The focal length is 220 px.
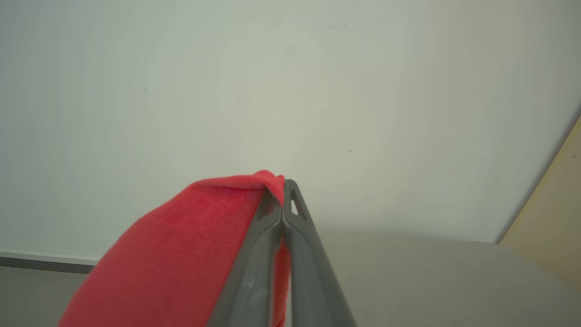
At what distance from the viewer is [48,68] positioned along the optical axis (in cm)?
42.3

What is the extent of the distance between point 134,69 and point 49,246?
55.1 cm

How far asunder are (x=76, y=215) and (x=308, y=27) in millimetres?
723

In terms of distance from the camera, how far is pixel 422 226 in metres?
0.652

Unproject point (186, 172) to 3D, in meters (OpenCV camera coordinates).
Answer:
(-0.252, -0.018, 0.545)

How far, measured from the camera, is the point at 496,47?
48.5 centimetres

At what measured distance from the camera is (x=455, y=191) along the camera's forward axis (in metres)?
0.615

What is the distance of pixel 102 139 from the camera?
50.2 cm

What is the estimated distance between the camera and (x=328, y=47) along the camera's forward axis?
46.8cm

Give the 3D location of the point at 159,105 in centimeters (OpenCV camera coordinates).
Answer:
(-28.7, -16.4, 48.5)

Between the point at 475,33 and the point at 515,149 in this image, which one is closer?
the point at 475,33

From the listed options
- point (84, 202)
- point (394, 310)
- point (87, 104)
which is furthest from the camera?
point (84, 202)

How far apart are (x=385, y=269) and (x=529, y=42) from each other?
0.623 m

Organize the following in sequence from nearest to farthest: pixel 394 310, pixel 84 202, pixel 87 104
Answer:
pixel 394 310, pixel 87 104, pixel 84 202

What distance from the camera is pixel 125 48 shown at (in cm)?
44.1

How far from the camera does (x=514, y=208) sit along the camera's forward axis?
25.70 inches

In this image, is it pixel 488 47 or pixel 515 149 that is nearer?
pixel 488 47

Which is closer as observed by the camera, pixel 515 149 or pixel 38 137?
pixel 38 137

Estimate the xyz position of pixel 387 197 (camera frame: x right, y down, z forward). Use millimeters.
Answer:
(270, 48, 608)

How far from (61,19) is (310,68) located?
19.35 inches

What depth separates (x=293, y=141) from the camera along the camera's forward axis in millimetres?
536

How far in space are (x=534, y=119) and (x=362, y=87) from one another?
479 mm

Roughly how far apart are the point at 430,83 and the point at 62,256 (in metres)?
1.063
